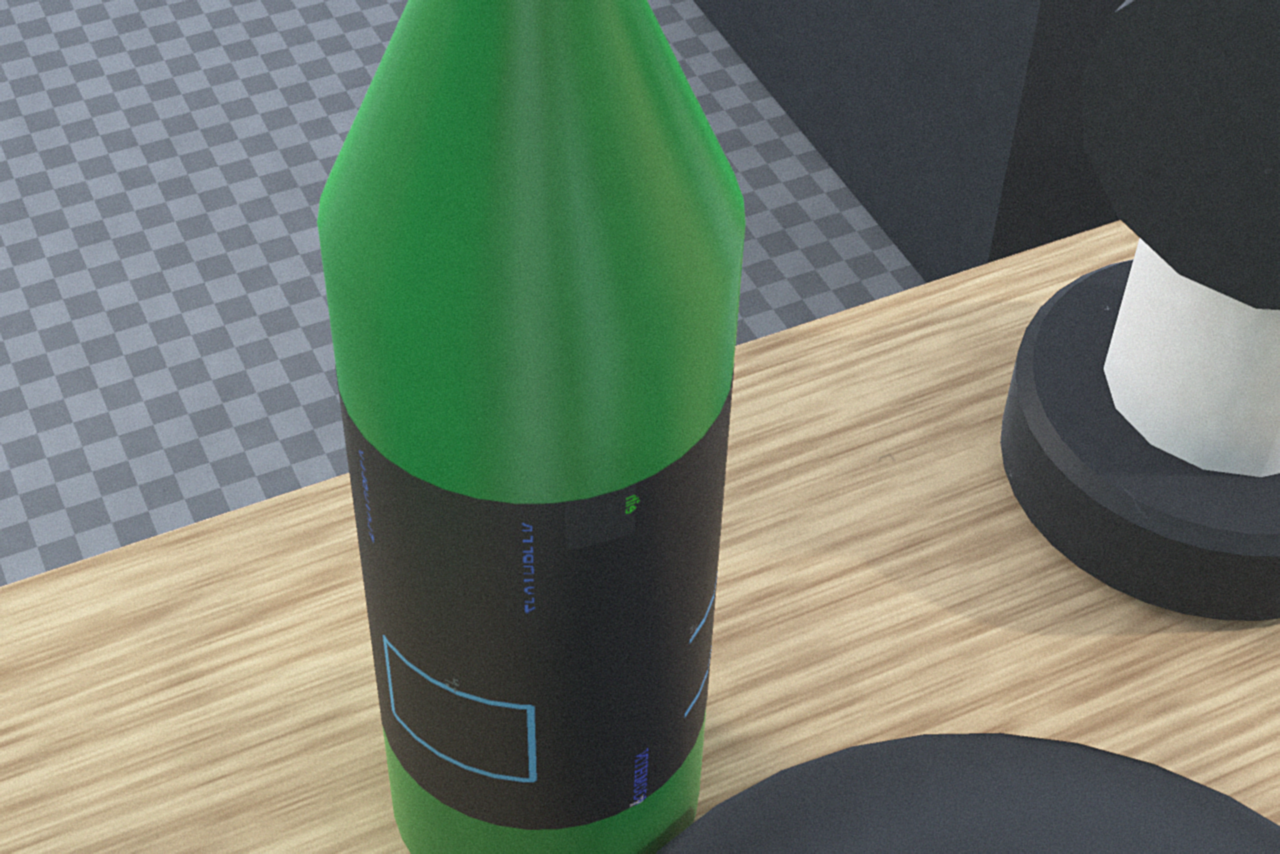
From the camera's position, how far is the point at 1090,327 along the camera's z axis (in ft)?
1.817

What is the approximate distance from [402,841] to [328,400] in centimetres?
99.2

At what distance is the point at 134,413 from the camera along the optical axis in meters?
1.436

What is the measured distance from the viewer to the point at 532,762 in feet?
1.365

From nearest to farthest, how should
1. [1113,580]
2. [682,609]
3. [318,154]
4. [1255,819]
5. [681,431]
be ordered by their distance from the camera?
[681,431] < [682,609] < [1255,819] < [1113,580] < [318,154]

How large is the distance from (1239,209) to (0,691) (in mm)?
324

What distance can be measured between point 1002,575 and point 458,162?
0.268 meters

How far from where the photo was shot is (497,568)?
0.369 m

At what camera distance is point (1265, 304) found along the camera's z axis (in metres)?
0.456

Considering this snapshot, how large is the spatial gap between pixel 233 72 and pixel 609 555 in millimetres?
1420

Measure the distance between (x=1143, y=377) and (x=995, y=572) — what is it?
6.6 centimetres

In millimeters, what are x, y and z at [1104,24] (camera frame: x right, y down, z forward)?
(309, -267, 1321)

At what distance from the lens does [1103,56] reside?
441 mm

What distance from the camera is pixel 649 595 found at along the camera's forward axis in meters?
0.386

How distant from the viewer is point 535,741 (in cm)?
41.0

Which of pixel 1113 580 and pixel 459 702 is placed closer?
pixel 459 702

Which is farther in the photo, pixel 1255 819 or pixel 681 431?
pixel 1255 819

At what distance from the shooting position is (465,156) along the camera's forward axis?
0.316 meters

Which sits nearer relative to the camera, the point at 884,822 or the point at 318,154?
the point at 884,822

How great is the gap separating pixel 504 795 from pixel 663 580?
0.236 ft

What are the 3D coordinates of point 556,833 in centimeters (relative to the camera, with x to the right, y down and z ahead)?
(-1.8, 8.9, 43.7)

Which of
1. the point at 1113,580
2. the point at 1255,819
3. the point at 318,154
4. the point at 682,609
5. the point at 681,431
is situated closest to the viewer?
the point at 681,431

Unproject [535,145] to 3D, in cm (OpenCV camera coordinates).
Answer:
(-1.6, -4.4, 31.3)
